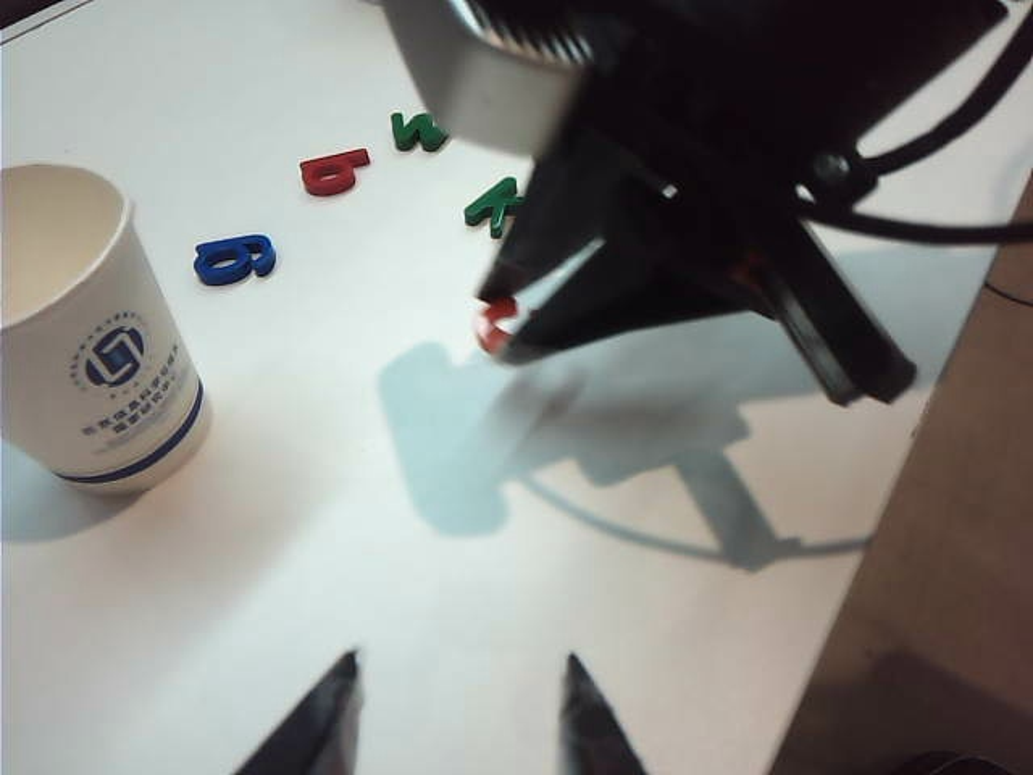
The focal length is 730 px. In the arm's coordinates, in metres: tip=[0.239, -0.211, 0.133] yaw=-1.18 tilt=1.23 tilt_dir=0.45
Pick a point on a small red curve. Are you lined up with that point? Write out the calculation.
Small red curve: pixel (497, 323)
Spot straight below the gripper: below the image
Gap right in the image ≈ -0.014 m
Gap up in the image ≈ 0.143 m
Image right, in the arm's axes = (cos(yaw), sin(yaw)) = (cos(-1.18), sin(-1.18)) = (0.381, -0.925)
Image up, in the arm's axes = (-sin(yaw), cos(yaw)) = (0.925, 0.381)
Move = gap right × image right + gap up × image up = -0.014 × (0.381, -0.925) + 0.143 × (0.925, 0.381) = (0.127, 0.067) m
Goal = tip + move = (0.239, -0.211) + (0.127, 0.067) = (0.366, -0.144) m
Distance to move = √(0.127² + 0.067²) = 0.144 m
Lined up (within 0.02 m)? 0.144 ≥ 0.02, so no
